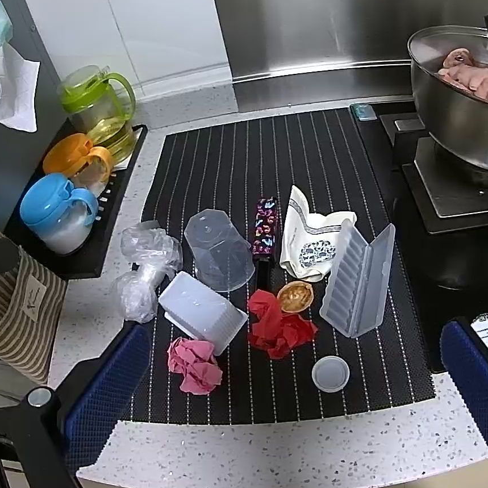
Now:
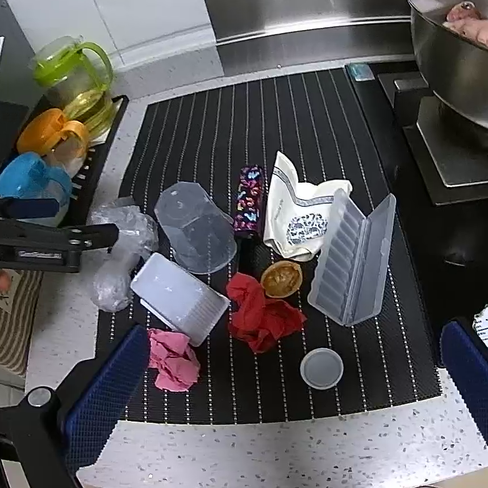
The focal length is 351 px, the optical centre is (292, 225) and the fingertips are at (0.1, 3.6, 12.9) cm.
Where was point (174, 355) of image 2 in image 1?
[200, 360]
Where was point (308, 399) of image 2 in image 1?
[318, 401]
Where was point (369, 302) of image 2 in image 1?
[371, 317]
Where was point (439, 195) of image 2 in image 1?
[433, 225]
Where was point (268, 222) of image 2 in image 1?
[284, 247]
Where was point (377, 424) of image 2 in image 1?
[379, 422]
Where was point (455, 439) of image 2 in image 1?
[448, 436]
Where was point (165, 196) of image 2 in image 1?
[194, 221]
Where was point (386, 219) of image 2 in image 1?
[386, 245]
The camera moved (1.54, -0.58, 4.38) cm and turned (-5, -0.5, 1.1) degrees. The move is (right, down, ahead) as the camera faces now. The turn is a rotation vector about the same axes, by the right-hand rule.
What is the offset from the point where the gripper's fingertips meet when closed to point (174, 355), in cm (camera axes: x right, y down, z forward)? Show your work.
Same point in image 1: (200, 360)
Lens distortion: too large to triangulate
Depth ~ 24.0 cm
Right of the camera ~ -8.8 cm
Down from the camera ~ 9.7 cm
Offset = (right, down, depth) - fingertips = (-8.8, 9.7, 24.0) - (0.1, 3.6, 12.9) = (-8.9, 6.1, 11.1) cm
Between the fingers? no
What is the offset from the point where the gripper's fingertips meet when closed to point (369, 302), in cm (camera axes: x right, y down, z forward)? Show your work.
Same point in image 1: (371, 317)
Lens distortion: too large to triangulate
Depth ~ 24.8 cm
Right of the camera ~ 5.7 cm
Down from the camera ~ 5.6 cm
Offset = (right, down, depth) - fingertips = (5.7, 5.6, 24.8) - (0.1, 3.6, 12.9) = (5.6, 2.0, 11.9) cm
Between the fingers? no
